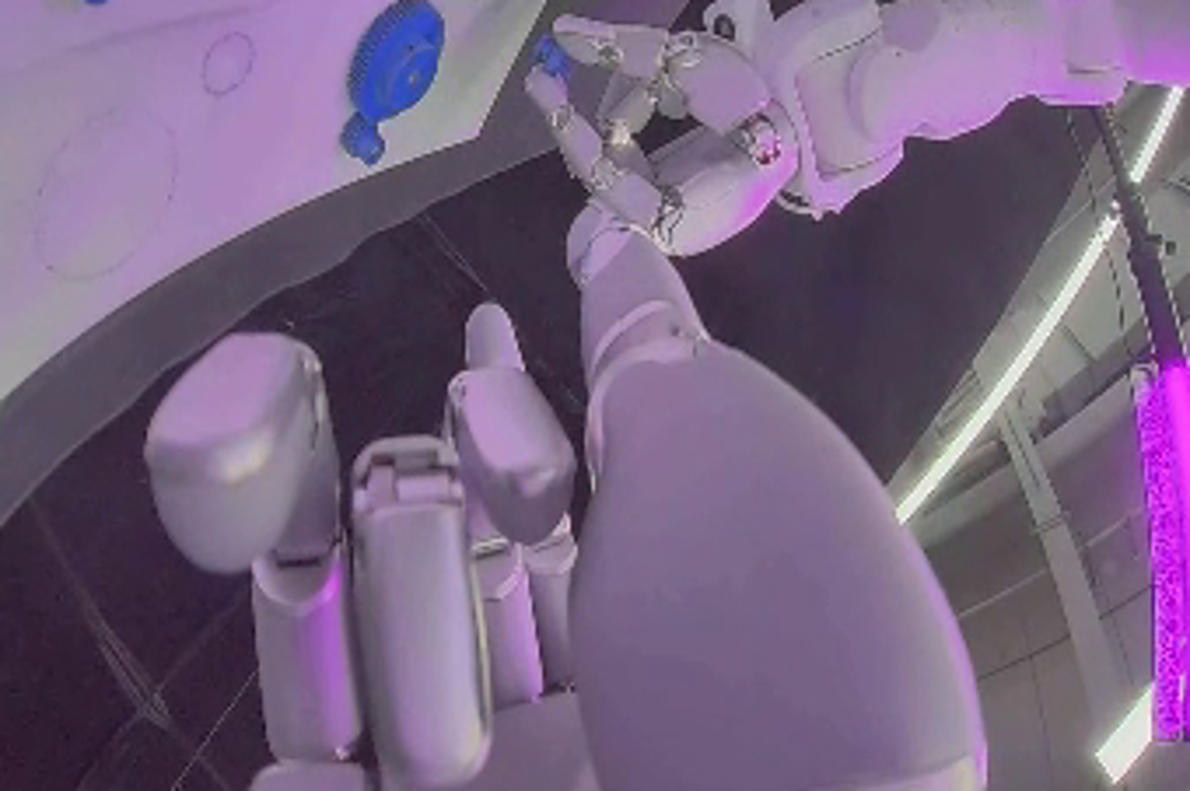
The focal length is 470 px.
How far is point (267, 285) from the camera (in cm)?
25.7
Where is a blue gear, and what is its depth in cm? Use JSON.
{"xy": [397, 47], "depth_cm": 20.2}
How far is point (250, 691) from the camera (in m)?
0.53
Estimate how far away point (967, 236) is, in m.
0.93
